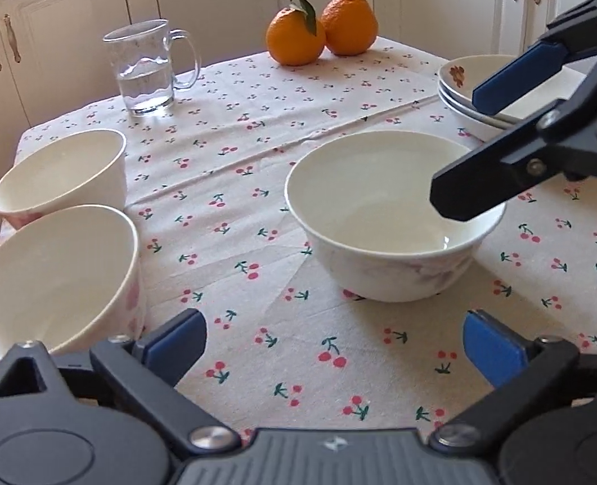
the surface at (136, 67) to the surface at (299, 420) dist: 39.3 cm.
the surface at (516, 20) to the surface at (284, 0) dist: 70.4 cm.
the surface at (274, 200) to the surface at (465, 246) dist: 16.0 cm.
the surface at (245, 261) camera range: 25.2 cm.
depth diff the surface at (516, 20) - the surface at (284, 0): -30.7 cm.
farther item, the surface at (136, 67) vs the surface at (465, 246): The surface at (136, 67).
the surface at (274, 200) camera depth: 29.5 cm.
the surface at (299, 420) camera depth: 17.2 cm.
